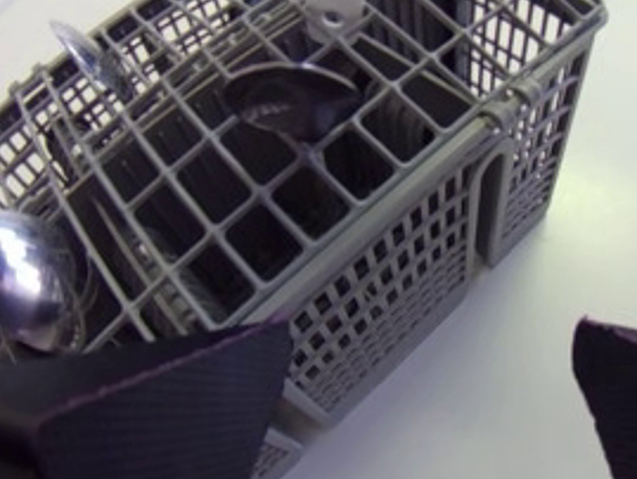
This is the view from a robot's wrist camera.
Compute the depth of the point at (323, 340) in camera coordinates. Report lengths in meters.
About 0.16 meters.
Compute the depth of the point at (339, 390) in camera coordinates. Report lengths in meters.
About 0.19 meters.
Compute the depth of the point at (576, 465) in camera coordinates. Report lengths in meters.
About 0.18 meters.
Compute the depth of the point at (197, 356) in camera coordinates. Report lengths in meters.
About 0.08 meters.
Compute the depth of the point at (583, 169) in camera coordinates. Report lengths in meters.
About 0.25 meters.
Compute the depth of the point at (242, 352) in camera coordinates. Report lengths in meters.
About 0.09 meters.
